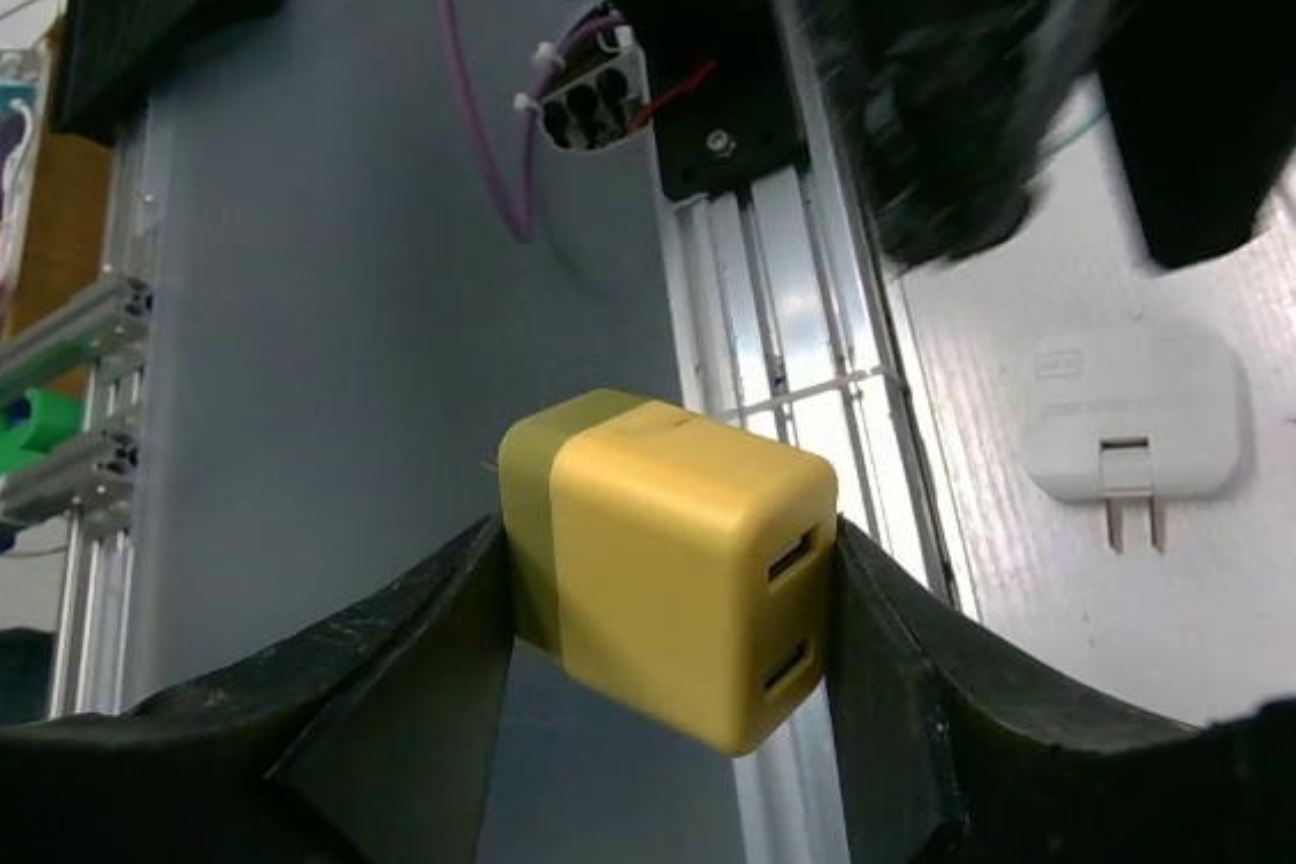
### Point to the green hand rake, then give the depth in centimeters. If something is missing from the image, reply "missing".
missing

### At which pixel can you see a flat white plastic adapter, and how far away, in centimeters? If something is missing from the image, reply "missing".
(1131,410), 29 centimeters

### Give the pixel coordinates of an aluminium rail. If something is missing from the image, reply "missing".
(810,371)

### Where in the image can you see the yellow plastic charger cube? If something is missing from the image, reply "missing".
(706,566)

